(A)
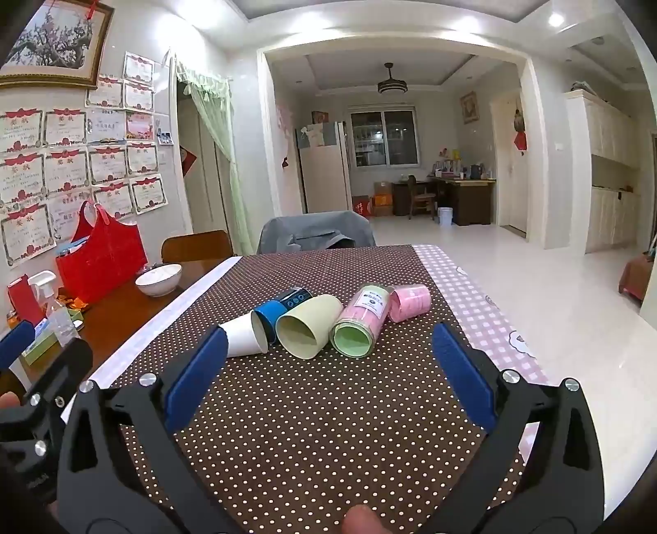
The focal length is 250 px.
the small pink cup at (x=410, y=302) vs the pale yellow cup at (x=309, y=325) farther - The small pink cup.
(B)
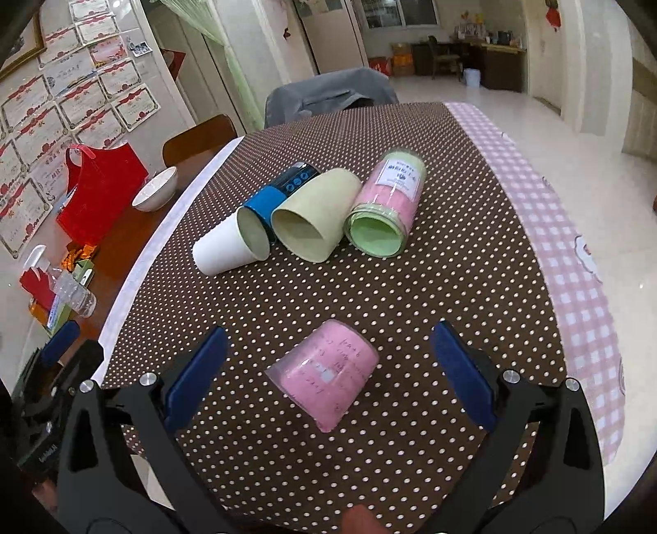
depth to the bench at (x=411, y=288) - 24.4 cm.
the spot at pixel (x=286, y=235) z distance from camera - 30.6 cm.
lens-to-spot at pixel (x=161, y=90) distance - 101.1 cm.
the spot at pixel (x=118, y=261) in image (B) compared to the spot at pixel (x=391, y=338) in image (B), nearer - The spot at pixel (x=391, y=338) in image (B).
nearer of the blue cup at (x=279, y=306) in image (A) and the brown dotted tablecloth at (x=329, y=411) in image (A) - The brown dotted tablecloth.
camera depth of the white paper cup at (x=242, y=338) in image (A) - 35.4 cm.
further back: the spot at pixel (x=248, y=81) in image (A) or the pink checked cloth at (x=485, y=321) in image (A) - The spot at pixel (x=248, y=81) in image (A).
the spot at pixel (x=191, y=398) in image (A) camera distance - 7.1 cm.
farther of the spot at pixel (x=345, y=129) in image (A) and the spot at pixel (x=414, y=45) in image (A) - The spot at pixel (x=345, y=129) in image (A).
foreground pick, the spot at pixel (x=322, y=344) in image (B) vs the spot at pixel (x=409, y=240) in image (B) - The spot at pixel (x=322, y=344) in image (B).
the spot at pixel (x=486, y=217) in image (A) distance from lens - 349.6 cm.
